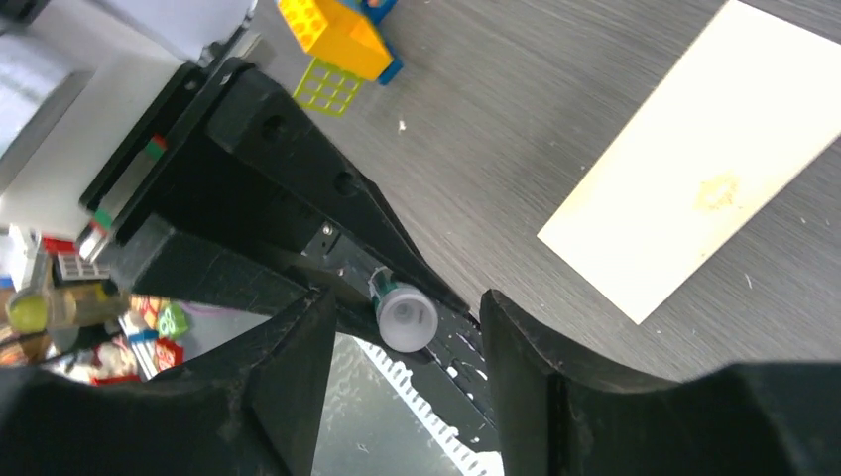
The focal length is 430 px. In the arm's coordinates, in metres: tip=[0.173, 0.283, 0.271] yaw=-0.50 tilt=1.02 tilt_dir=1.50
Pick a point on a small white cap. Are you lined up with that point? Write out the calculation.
Small white cap: at (407, 314)
Going straight down, the gripper lands at: (406, 295)
Gap right in the picture: about 0.003 m
Gap up in the picture: about -0.006 m
Picture right, in the arm's axes = (cos(yaw), sin(yaw)) = (cos(-0.50), sin(-0.50)) = (0.878, -0.479)
Picture up, in the arm's axes = (-sin(yaw), cos(yaw)) = (0.479, 0.878)
Move = gap right * picture right + gap up * picture up = 0.003 * (0.878, -0.479) + (-0.006) * (0.479, 0.878) = (0.000, -0.007) m
Target = tip + move = (0.173, 0.283) + (0.000, -0.007) = (0.173, 0.276) m
Length of the move = sqrt(0.000^2 + (-0.007)^2) = 0.007 m
Lined up (within 0.02 m)? 0.007 < 0.02, so yes
